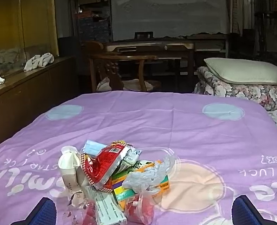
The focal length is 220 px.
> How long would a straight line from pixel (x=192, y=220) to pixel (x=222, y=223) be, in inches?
Approximately 2.0 in.
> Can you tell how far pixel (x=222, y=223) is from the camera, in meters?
Close to 0.299 m.
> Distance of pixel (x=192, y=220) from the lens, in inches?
I'd estimate 12.3 in.
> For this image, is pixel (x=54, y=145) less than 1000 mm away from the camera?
yes
